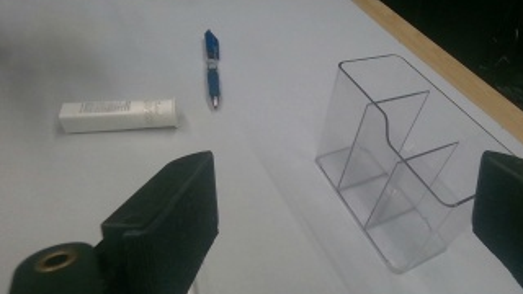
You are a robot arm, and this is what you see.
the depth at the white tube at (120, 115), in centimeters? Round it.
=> It's 30cm away.
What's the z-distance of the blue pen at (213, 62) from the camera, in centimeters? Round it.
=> It's 39cm away.
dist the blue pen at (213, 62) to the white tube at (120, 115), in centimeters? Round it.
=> roughly 13cm
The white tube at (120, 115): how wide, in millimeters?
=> 24mm, roughly.
